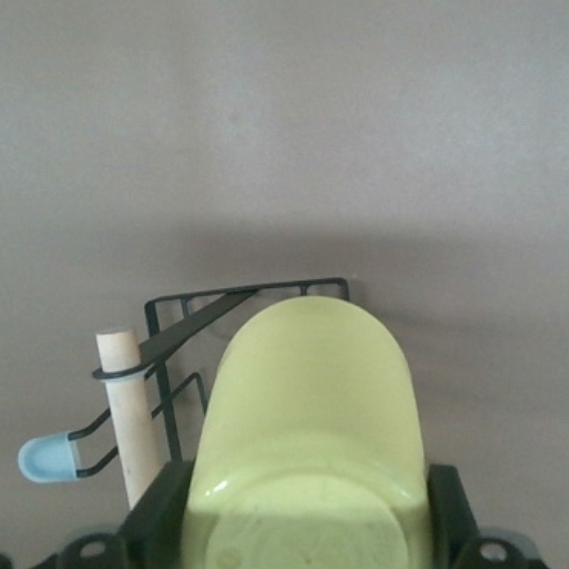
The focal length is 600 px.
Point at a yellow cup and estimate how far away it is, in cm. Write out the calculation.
Position in the image: (307, 531)
Opposite edges: (195, 469), (424, 469)
Apparent span = 424 - 195 = 229 px
Physical span ≈ 5.3 cm
Distance = focal length * physical span / apparent span = 600 * 5.3 / 229 = 13.9 cm
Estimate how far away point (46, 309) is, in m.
0.399
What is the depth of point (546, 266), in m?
0.361
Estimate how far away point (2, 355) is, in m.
0.407
